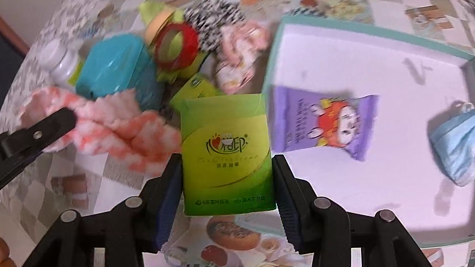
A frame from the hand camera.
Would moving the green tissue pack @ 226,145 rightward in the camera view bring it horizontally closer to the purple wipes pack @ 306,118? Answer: Yes.
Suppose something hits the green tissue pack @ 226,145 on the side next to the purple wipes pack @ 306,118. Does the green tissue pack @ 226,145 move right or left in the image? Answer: Left.
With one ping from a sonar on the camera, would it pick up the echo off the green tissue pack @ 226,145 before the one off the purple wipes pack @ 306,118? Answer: Yes.
